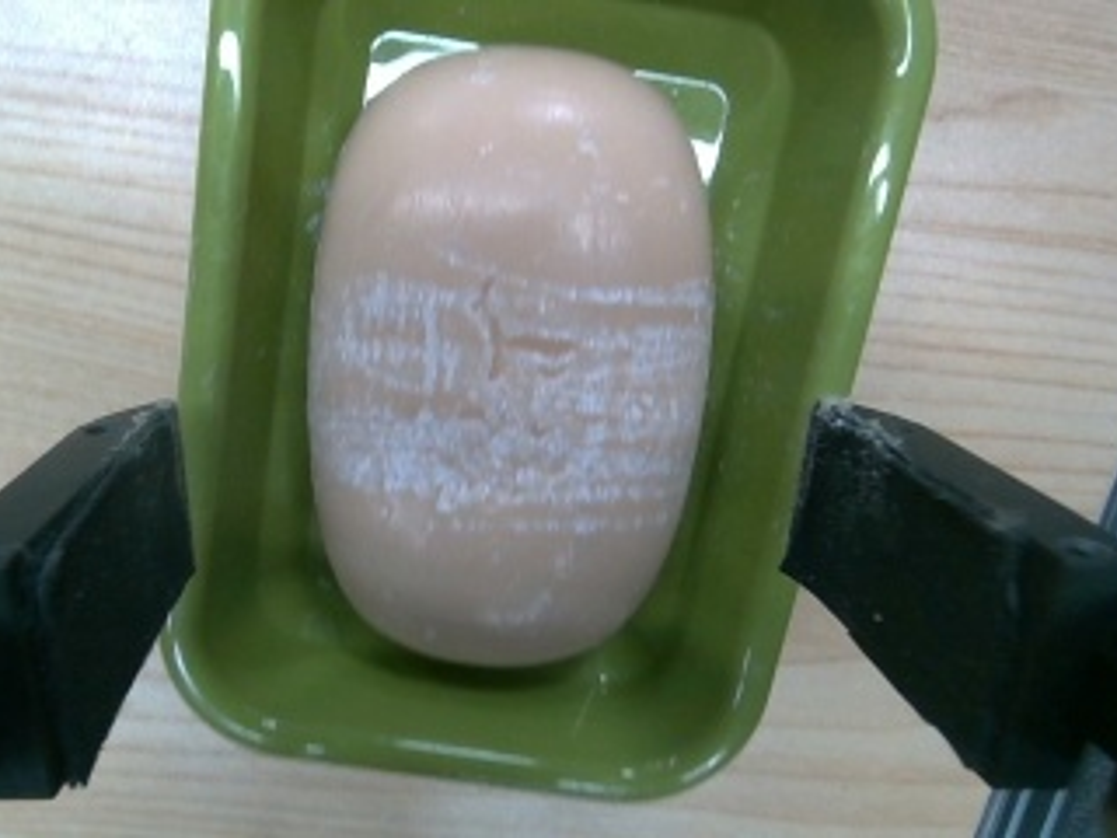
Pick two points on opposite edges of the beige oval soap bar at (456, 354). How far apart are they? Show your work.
Actual size ≈ 4.4 cm
Edge pixels: (313, 348), (707, 365)
Size in the image = √((707 − 313)² + (365 − 348)²) = 394 px
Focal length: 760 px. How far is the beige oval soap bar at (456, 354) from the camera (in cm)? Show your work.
Depth = focal length × actual size ÷ size in the image = 760 × 4.4 ÷ 394 = 8.5 cm
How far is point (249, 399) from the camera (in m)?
0.112
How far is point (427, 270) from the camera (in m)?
0.078
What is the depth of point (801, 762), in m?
0.157
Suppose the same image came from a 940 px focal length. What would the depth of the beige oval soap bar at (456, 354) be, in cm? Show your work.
Depth = focal length × actual size ÷ size in the image = 940 × 4.4 ÷ 394 = 10.5 cm
